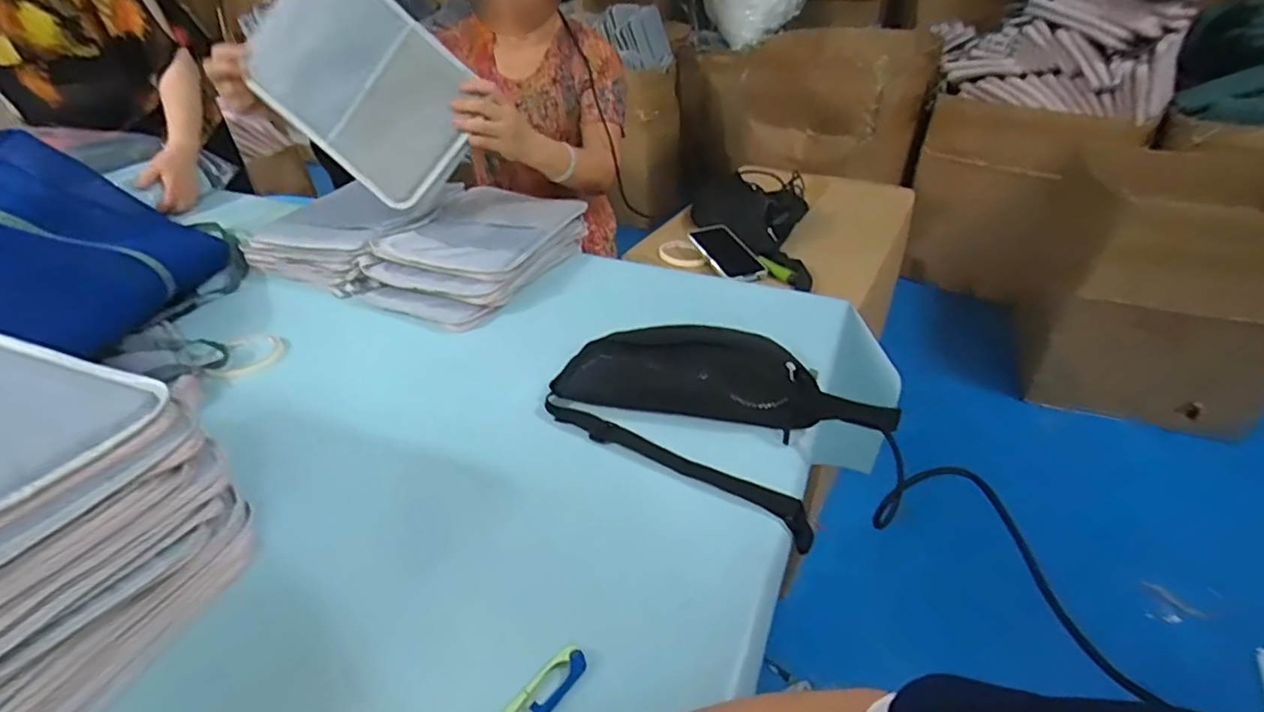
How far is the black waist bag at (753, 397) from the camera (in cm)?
62.6
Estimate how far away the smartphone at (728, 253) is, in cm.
99.0
